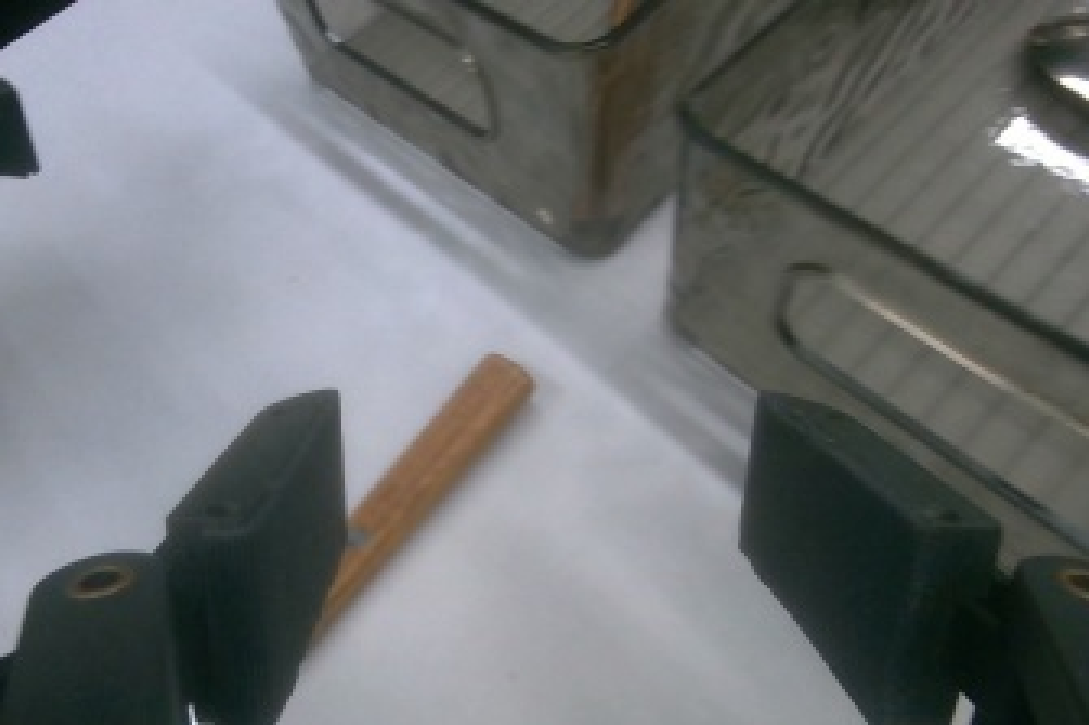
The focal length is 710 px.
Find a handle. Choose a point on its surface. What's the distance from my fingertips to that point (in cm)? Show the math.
Where the fingertips would meet: at (536, 431), depth ≈ 11.2 cm
Handle: at (433, 453), depth ≈ 18.4 cm
Forward = object depth - fingertip depth = 18.4 - 11.2 = 7.2 cm
Right of the fingertips ≈ -2.1 cm
Down from the fingertips ≈ 1.0 cm
Total distance = sqrt(forward^2 + right^2 + down^2) = sqrt(7.2^2 + (-2.1)^2 + 1.0^2) = 7.6 cm
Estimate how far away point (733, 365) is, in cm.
18.7
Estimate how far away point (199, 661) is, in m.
0.067
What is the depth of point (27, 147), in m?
0.178
